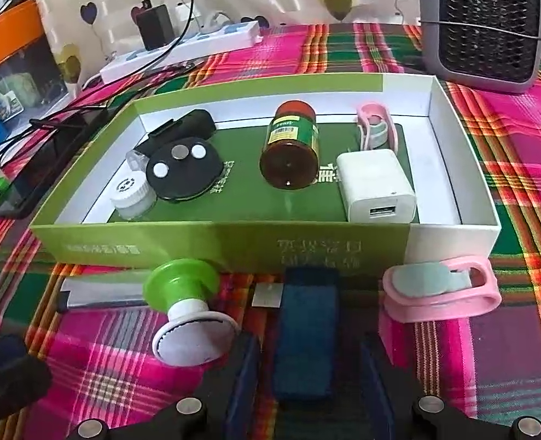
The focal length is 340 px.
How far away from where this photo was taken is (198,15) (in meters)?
0.49

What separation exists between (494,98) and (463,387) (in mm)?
253

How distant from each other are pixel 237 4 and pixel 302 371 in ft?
1.80

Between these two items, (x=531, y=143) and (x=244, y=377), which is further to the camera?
(x=531, y=143)

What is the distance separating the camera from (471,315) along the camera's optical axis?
0.12m

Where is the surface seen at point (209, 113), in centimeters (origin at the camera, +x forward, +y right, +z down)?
(25.4, -4.9, -8.5)

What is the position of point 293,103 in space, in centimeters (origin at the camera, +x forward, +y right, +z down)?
(20.0, 1.3, -7.2)

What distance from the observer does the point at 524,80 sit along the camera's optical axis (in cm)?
22.0

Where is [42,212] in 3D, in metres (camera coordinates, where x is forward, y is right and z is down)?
(0.173, -0.141, -0.009)

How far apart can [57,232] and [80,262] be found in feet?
0.09

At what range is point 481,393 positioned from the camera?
0.09m

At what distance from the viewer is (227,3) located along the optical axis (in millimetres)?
467

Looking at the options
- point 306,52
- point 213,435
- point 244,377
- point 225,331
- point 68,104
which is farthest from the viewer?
point 68,104

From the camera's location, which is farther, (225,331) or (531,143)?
(531,143)

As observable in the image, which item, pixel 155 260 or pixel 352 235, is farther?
pixel 155 260

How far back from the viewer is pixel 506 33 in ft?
0.66

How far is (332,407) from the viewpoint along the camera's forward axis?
0.11 meters

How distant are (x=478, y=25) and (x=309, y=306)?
26.6cm

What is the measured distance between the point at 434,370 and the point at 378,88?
0.608ft

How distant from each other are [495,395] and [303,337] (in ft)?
0.26

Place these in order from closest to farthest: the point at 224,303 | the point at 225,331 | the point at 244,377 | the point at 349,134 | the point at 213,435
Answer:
the point at 213,435 < the point at 244,377 < the point at 225,331 < the point at 224,303 < the point at 349,134

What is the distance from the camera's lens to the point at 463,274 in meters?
0.11

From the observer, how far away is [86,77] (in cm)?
50.6
